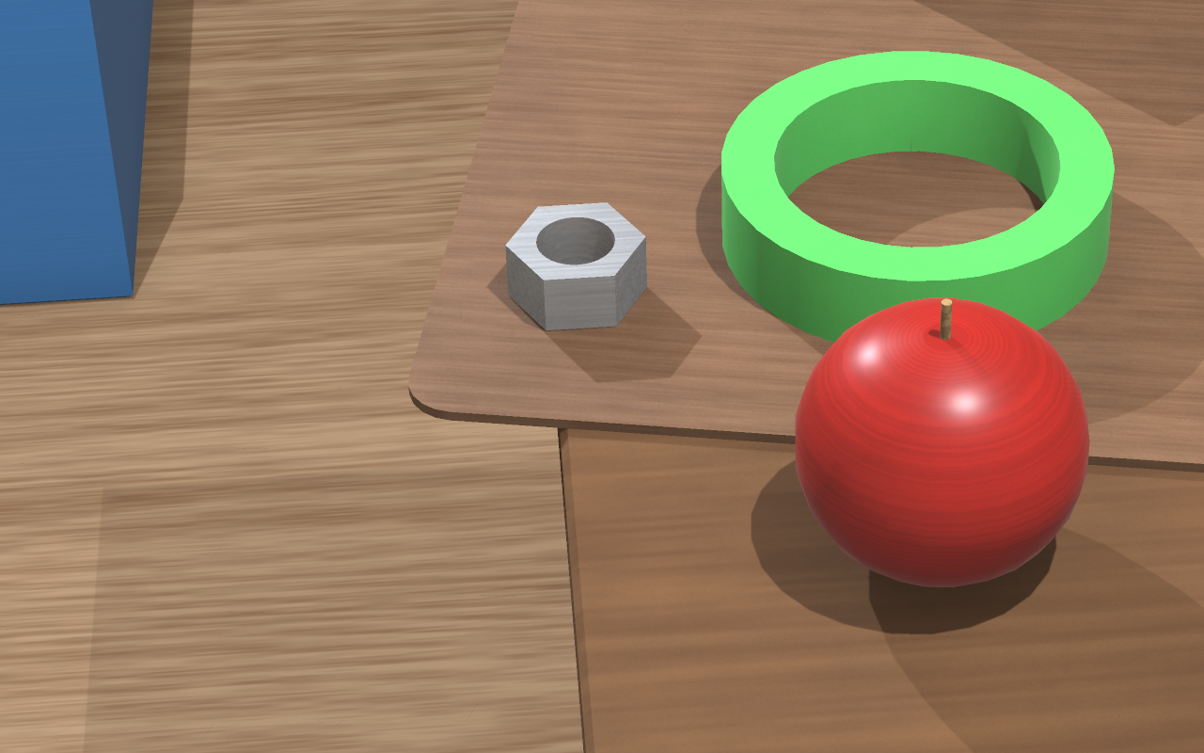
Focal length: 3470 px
The depth of the nut at (x=577, y=266) is 904 mm.
Of point (x=724, y=231) and point (x=363, y=187), the camera is farther from point (x=363, y=187).
Point (x=686, y=280) sits 926 mm from the camera.
Measured from the camera, point (x=999, y=738) is 794 mm away.
The depth of point (x=1112, y=310) is 910 mm.
